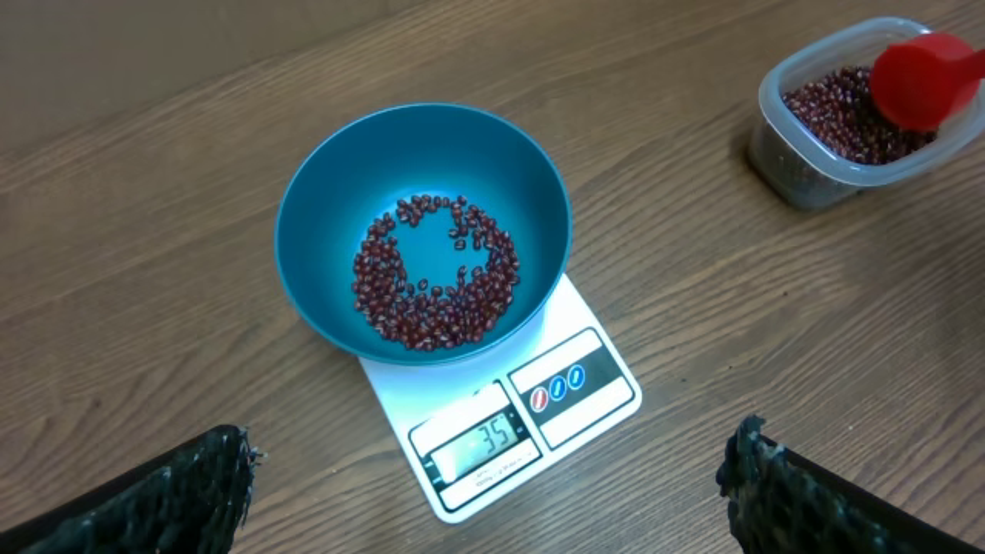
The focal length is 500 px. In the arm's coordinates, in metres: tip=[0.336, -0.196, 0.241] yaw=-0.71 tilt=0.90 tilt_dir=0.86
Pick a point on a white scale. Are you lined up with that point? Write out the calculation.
White scale: at (497, 413)
Spot straight below the gripper: (489, 497)
Offset right in the picture ≈ 0.006 m
Offset up in the picture ≈ 0.050 m
Picture right, in the arm's axes = (cos(yaw), sin(yaw)) = (cos(-0.71), sin(-0.71)) = (0.758, -0.652)
Picture up, in the arm's axes = (-sin(yaw), cos(yaw)) = (0.652, 0.758)
Move = offset right · picture right + offset up · picture up = 0.006 · (0.758, -0.652) + 0.050 · (0.652, 0.758) = (0.037, 0.034) m
Target = tip + move = (0.336, -0.196) + (0.037, 0.034) = (0.373, -0.162) m
Length of the move = √(0.037² + 0.034²) = 0.050 m
Lined up (within 0.02 m)? 0.050 ≥ 0.02, so no
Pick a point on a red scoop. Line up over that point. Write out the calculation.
Red scoop: at (928, 70)
Spot straight below the gripper: (489, 497)
Offset right in the picture ≈ 0.281 m
Offset up in the picture ≈ 0.252 m
Picture right, in the arm's axes = (cos(yaw), sin(yaw)) = (cos(-0.71), sin(-0.71)) = (0.758, -0.652)
Picture up, in the arm's axes = (-sin(yaw), cos(yaw)) = (0.652, 0.758)
Move = offset right · picture right + offset up · picture up = 0.281 · (0.758, -0.652) + 0.252 · (0.652, 0.758) = (0.377, 0.008) m
Target = tip + move = (0.336, -0.196) + (0.377, 0.008) = (0.713, -0.188) m
Length of the move = √(0.377² + 0.008²) = 0.377 m
Lined up to begin with (within 0.02 m)? 0.377 ≥ 0.02, so no
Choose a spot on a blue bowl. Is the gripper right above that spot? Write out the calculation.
Blue bowl: at (422, 148)
Spot straight below the gripper: (489, 497)
Offset right in the picture ≈ -0.048 m
Offset up in the picture ≈ 0.214 m
Picture right, in the arm's axes = (cos(yaw), sin(yaw)) = (cos(-0.71), sin(-0.71)) = (0.758, -0.652)
Picture up, in the arm's axes = (-sin(yaw), cos(yaw)) = (0.652, 0.758)
Move = offset right · picture right + offset up · picture up = -0.048 · (0.758, -0.652) + 0.214 · (0.652, 0.758) = (0.103, 0.194) m
Target = tip + move = (0.336, -0.196) + (0.103, 0.194) = (0.439, -0.002) m
Length of the move = √(0.103² + 0.194²) = 0.220 m
Lined up (within 0.02 m)? 0.220 ≥ 0.02, so no
